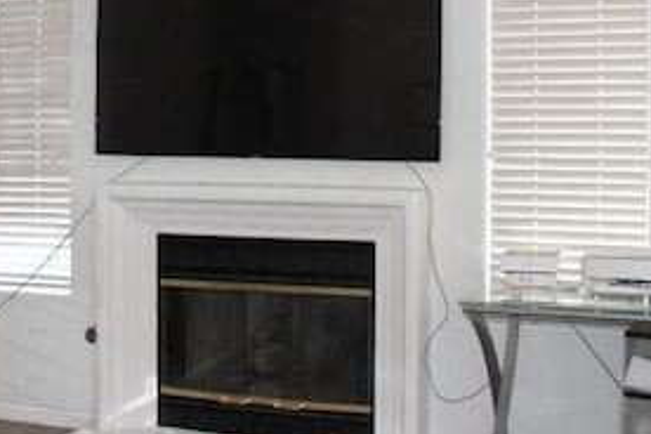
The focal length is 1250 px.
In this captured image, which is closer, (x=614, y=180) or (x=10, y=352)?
(x=614, y=180)

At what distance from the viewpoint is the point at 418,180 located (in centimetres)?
483

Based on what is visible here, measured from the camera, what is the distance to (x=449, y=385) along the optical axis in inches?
191

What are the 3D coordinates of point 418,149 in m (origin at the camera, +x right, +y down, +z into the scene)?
(0.34, -0.25, 4.76)

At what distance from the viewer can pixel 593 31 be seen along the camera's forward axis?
462cm

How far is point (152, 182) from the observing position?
5108 millimetres

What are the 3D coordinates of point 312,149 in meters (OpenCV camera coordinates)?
(-0.05, -0.26, 4.88)

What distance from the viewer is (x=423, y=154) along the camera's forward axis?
4.75 m

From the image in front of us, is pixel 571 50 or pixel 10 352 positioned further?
pixel 10 352

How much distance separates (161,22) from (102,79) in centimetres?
36

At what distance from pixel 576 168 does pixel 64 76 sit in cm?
218

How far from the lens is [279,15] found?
488 centimetres

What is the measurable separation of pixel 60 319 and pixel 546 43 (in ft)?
7.68

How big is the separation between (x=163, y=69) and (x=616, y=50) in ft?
5.74

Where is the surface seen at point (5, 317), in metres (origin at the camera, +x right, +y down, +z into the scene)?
(-1.42, 0.45, 5.48)

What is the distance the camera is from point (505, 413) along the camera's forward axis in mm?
4360

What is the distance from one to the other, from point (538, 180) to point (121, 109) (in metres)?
1.71

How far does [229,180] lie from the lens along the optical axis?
505cm

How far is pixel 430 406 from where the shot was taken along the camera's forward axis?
488 centimetres

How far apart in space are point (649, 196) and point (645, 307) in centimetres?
65

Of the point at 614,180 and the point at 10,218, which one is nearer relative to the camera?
the point at 614,180
